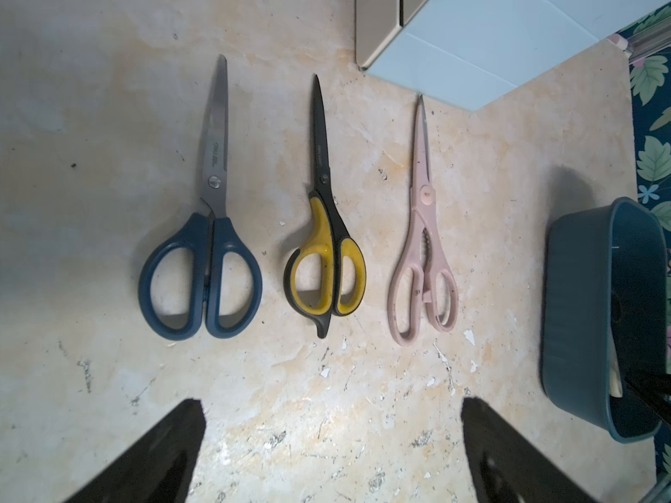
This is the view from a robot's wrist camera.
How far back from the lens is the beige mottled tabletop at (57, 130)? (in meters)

Roughly 0.148 m.

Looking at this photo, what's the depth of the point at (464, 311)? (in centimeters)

Roughly 27.8 cm.

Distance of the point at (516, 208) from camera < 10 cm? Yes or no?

No.

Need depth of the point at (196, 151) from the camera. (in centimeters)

Roughly 17.7 cm.

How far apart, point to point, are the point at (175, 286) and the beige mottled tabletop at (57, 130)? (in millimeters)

Roughly 95 mm.

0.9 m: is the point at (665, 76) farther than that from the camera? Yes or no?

No.

